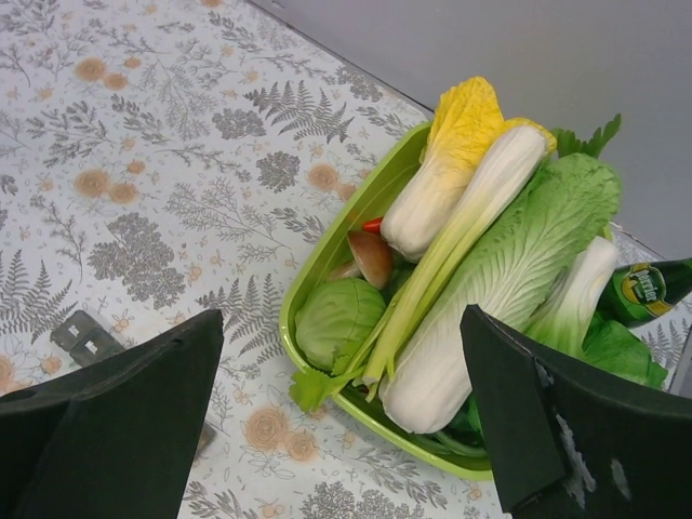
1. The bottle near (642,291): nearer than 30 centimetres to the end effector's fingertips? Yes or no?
No.
